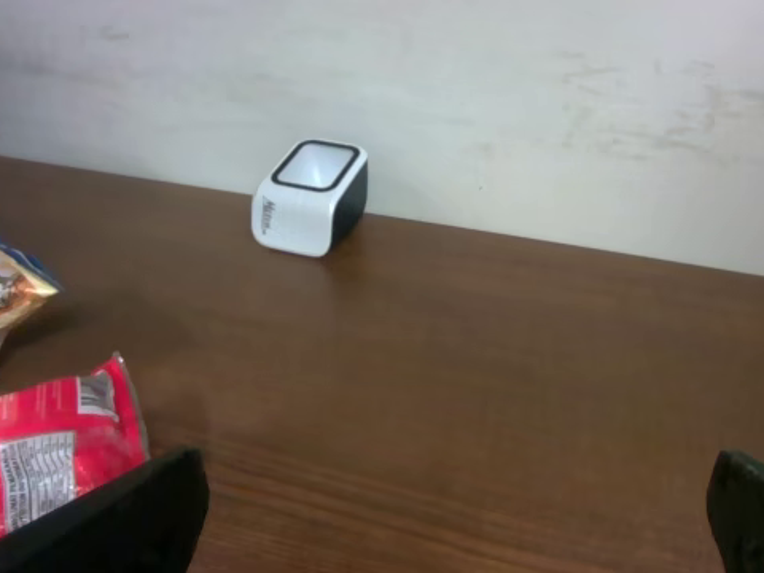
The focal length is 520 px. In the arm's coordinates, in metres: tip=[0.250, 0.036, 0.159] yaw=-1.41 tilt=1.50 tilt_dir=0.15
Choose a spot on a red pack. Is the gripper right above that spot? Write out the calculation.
Red pack: at (32, 462)
Spot straight below the gripper: below the image
Error right in the image ≈ -0.190 m
Error up in the image ≈ 0.104 m
Image right, in the arm's axes = (cos(yaw), sin(yaw)) = (cos(-1.41), sin(-1.41)) = (0.160, -0.987)
Image up, in the arm's axes = (-sin(yaw), cos(yaw)) = (0.987, 0.160)
Move = error right × image right + error up × image up = -0.190 × (0.160, -0.987) + 0.104 × (0.987, 0.160) = (0.072, 0.204) m
Goal = tip + move = (0.250, 0.036) + (0.072, 0.204) = (0.322, 0.240) m
Length of the move = √(0.072² + 0.204²) = 0.216 m
Lined up (within 0.02 m)? 0.216 ≥ 0.02, so no
